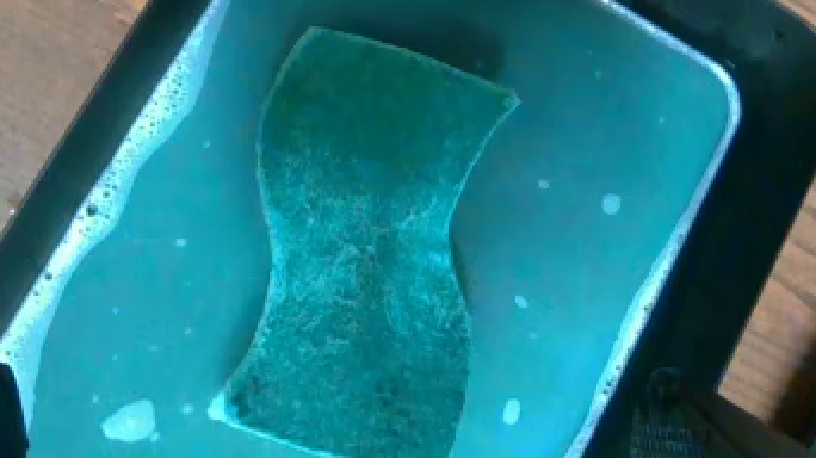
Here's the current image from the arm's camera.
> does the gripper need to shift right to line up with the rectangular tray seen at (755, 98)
Yes.
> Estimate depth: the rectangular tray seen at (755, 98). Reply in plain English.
The camera is 0.252 meters from the rectangular tray seen at (755, 98).
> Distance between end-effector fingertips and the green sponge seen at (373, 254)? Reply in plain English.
About 0.117 meters from the green sponge seen at (373, 254).
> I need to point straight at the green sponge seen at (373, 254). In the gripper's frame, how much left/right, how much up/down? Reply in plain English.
To line the gripper up with the green sponge seen at (373, 254) in its own frame, it should move 0.012 meters right and 0.050 meters down.
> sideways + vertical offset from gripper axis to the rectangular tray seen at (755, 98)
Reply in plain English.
To line the gripper up with the rectangular tray seen at (755, 98) in its own frame, it should move 0.139 meters right and 0.028 meters down.
